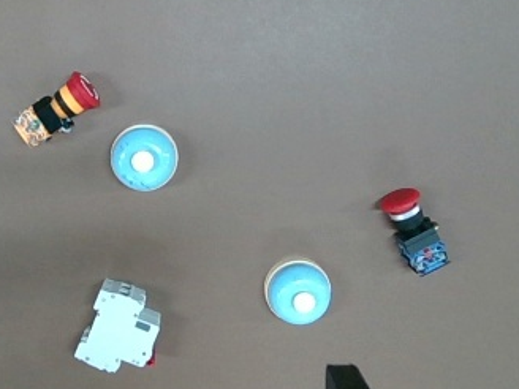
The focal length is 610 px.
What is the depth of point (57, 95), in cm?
56.0
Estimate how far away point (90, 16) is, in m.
0.572
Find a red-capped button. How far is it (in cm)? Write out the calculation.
Pixel: (405, 200)
Opposite edges: (380, 207), (419, 195)
Size in pixels = √((419 - 380)² + (207 - 195)²) = 41 px
Physical size ≈ 3.7 cm
Distance = focal length · physical size / size in pixels = 610 · 3.7 / 41 = 55.0 cm
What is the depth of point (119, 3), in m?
0.570
